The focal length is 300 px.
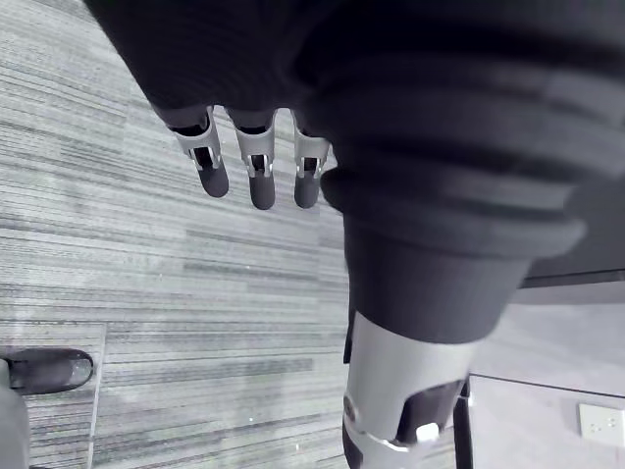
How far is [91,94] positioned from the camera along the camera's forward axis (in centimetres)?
58.2

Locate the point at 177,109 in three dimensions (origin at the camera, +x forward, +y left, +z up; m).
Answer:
(0.102, 0.045, 0.042)

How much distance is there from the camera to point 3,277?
47.7cm

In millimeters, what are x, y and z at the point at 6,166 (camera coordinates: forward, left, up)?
(499, 509, 113)

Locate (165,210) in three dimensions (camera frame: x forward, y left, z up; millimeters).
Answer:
(620, 305, 49)

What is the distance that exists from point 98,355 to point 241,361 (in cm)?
26.7

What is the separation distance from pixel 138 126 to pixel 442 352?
0.718 m

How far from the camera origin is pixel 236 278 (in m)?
0.680

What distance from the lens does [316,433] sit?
0.729 m

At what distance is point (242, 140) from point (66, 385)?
60.5 centimetres

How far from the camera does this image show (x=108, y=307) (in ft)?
1.801

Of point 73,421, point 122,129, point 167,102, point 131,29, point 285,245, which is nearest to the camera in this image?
point 131,29

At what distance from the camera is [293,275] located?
2.497 ft

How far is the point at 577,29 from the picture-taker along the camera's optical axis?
37 mm

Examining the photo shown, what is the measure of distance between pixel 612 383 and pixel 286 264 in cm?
88.9

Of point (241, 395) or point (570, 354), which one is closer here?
point (241, 395)

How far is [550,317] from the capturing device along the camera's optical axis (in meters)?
0.848

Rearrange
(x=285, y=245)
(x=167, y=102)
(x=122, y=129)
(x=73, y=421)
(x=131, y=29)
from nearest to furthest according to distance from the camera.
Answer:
(x=131, y=29) → (x=167, y=102) → (x=73, y=421) → (x=122, y=129) → (x=285, y=245)

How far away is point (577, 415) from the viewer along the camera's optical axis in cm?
75.5

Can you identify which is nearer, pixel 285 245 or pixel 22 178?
pixel 22 178

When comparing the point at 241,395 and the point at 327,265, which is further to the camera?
the point at 327,265

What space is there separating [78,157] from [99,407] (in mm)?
453

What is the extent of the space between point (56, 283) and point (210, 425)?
398 mm
